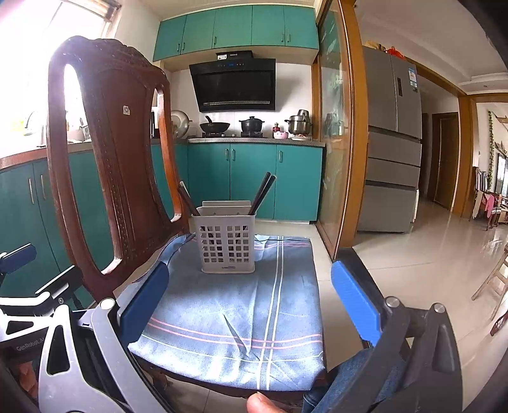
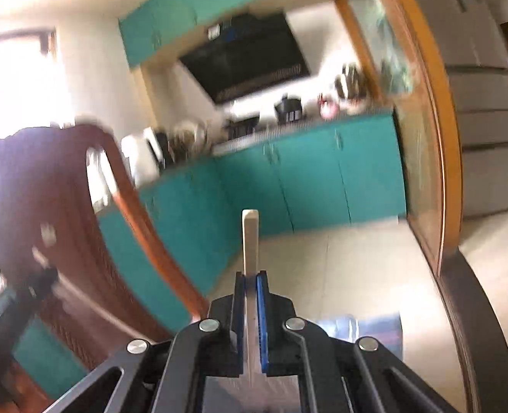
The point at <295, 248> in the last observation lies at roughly 162 centimetres from the camera.
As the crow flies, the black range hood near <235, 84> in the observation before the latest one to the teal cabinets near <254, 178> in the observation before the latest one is 107 centimetres.
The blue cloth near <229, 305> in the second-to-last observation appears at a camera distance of 36 centimetres.
